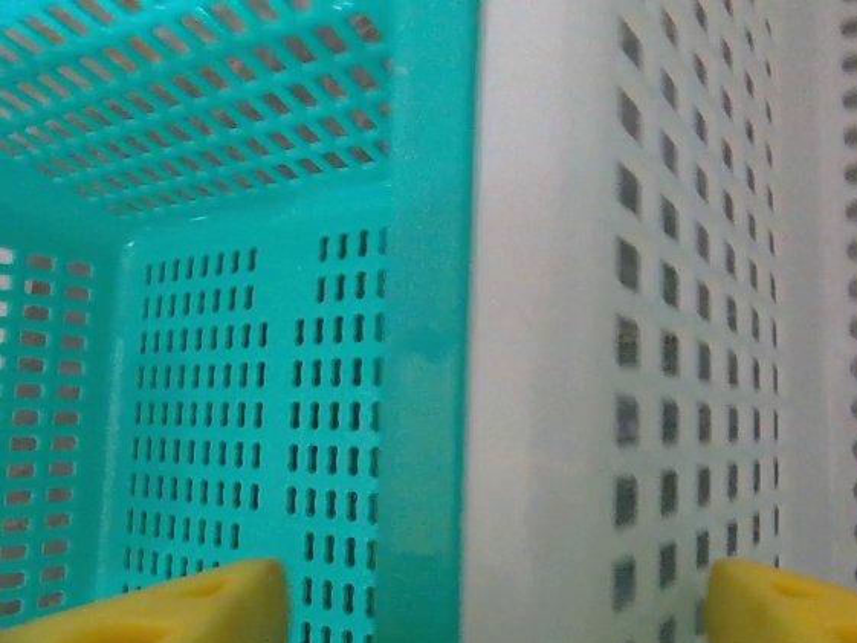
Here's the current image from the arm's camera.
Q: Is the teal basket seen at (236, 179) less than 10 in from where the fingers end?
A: yes
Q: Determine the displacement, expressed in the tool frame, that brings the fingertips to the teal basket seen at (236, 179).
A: left 3.7 in, up 1.5 in and forward 6.0 in
